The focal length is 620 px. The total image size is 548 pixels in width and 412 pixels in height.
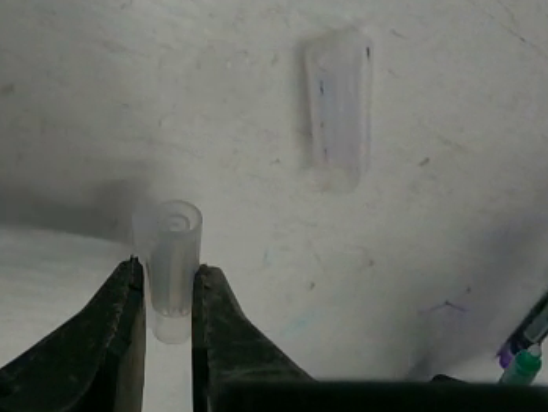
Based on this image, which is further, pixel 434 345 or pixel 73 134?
pixel 434 345

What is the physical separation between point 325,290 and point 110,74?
119mm

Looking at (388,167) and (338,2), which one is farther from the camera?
(388,167)

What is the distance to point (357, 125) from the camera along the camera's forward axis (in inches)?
5.91

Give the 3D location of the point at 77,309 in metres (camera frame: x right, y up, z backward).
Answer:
(-0.055, -0.029, -0.168)

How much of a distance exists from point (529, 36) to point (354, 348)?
0.143 metres

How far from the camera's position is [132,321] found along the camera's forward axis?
0.106 metres

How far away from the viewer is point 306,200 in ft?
0.564

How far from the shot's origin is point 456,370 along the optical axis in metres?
0.322

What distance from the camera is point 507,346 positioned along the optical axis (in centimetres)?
31.8

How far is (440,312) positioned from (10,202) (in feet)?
0.609

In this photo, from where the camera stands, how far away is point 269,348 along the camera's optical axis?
9.4cm

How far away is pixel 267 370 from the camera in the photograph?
84mm

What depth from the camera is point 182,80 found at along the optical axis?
0.415 ft

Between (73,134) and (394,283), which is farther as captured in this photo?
(394,283)

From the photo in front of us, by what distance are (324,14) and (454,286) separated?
151 millimetres

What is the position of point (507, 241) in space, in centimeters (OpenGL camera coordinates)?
(8.4, -1.3, -23.6)

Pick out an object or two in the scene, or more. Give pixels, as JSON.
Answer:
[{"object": "clear cap", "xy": [170, 239]}]
